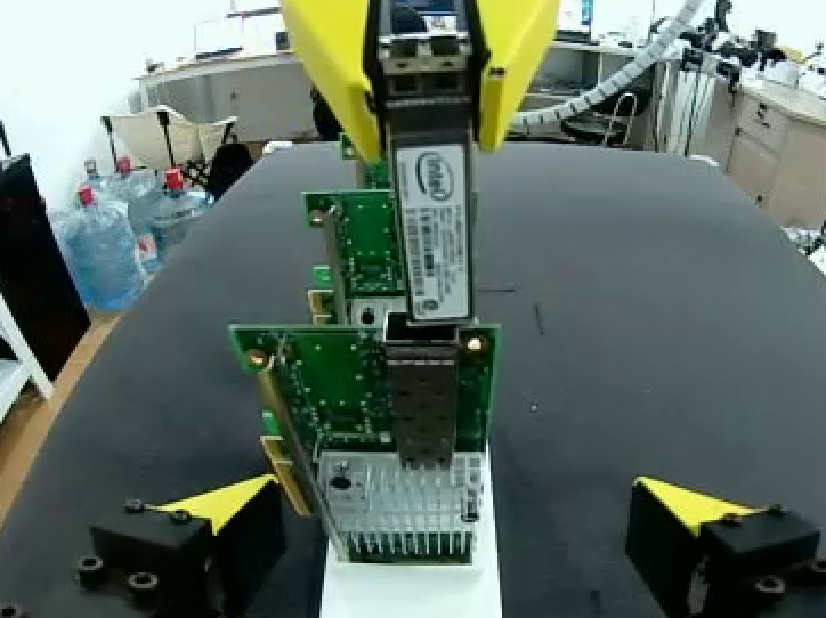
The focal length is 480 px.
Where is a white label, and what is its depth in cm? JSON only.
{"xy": [427, 172], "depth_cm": 8.8}
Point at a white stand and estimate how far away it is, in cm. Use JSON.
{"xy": [409, 612], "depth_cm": 18.0}
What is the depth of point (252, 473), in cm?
23.9
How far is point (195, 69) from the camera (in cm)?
204.9
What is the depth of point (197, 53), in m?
2.19
